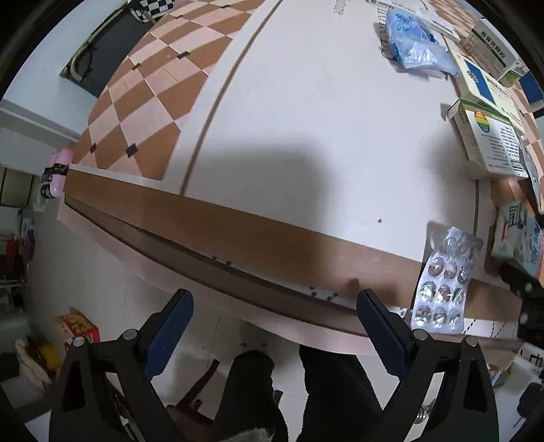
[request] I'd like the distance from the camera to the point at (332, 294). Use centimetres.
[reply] 12.6 cm
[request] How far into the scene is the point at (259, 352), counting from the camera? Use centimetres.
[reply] 80.6 cm
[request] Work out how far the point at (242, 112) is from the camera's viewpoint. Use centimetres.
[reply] 13.6 cm
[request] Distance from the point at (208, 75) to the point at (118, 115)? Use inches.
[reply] 4.5 in
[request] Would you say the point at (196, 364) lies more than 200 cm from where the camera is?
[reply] No
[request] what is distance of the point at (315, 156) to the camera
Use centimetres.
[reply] 12.8 cm
